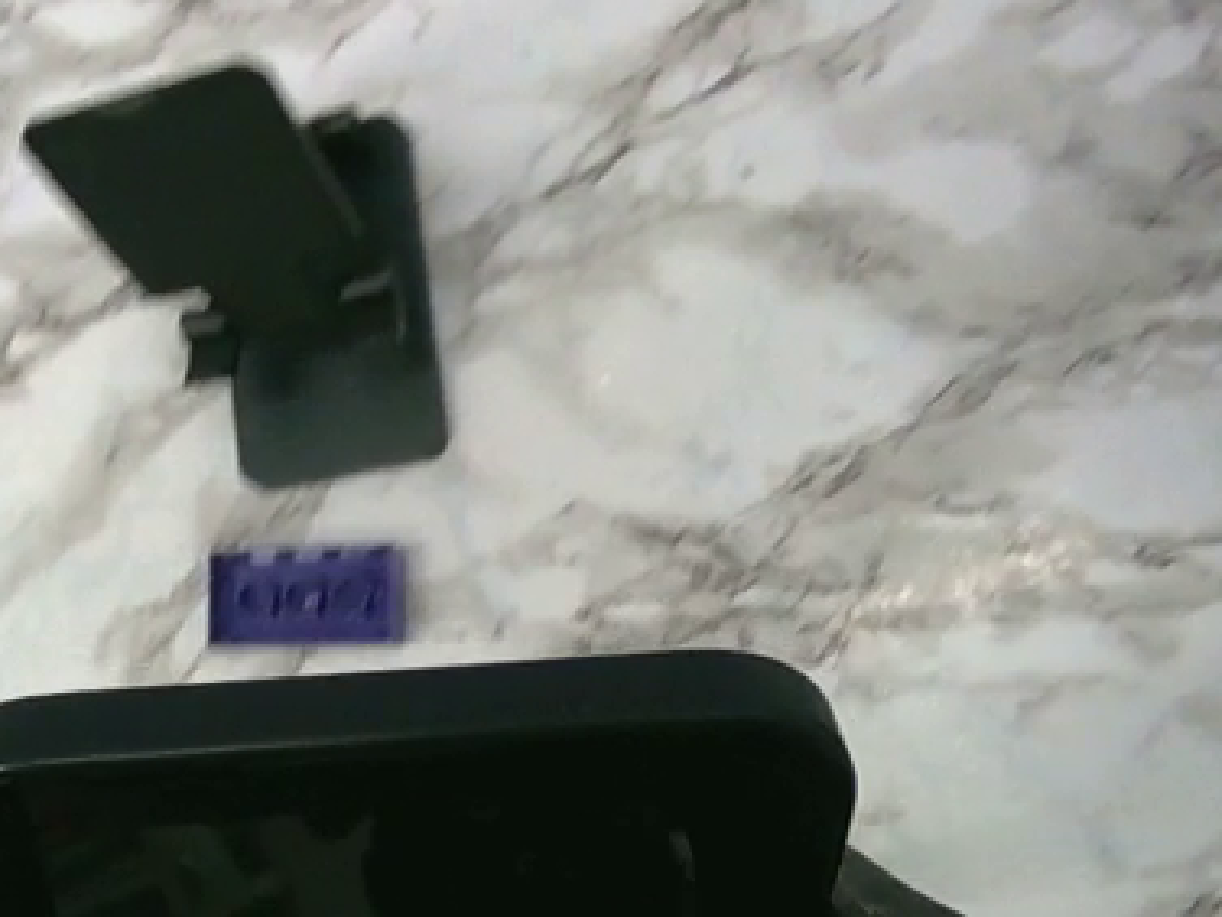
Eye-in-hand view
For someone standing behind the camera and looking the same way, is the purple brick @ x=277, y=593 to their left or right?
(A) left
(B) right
(A) left
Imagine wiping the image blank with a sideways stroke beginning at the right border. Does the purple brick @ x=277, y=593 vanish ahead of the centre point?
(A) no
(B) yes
(A) no
